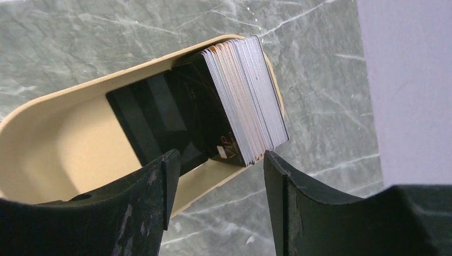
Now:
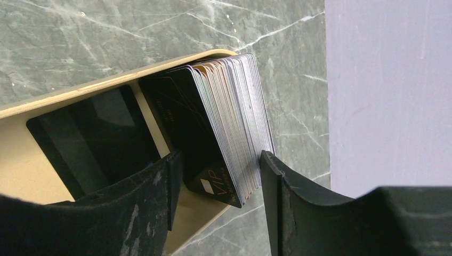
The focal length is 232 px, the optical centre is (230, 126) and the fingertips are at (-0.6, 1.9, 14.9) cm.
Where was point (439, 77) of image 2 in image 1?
out of view
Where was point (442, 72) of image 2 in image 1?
out of view
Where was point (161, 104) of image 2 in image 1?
[187, 85]
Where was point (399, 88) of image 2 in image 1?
[447, 55]
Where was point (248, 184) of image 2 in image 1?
[257, 145]
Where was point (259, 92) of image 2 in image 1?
[265, 65]
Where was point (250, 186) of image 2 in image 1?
[259, 147]
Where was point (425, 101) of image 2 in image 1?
out of view
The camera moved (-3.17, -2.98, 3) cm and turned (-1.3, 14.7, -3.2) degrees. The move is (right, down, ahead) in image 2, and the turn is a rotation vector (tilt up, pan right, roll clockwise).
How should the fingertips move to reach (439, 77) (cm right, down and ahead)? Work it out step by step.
Same point in image 1: out of view, so can't triangulate
Depth ≈ 24.9 cm
Right of the camera ≈ 22.8 cm
Down from the camera ≈ -5.4 cm
From the fingertips = (right, down, depth) − fingertips = (22.8, -5.4, 24.9) − (-0.6, 1.9, 14.9) = (23.4, -7.3, 10.0) cm
If I closed now, would that point be between the fingertips? no
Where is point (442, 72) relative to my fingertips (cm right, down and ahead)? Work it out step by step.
Same point in image 1: out of view, so can't triangulate
Depth ≈ 24.6 cm
Right of the camera ≈ 22.8 cm
Down from the camera ≈ -5.9 cm
From the fingertips = (right, down, depth) − fingertips = (22.8, -5.9, 24.6) − (-0.6, 1.9, 14.9) = (23.4, -7.8, 9.7) cm
If I closed now, would that point be between the fingertips? no
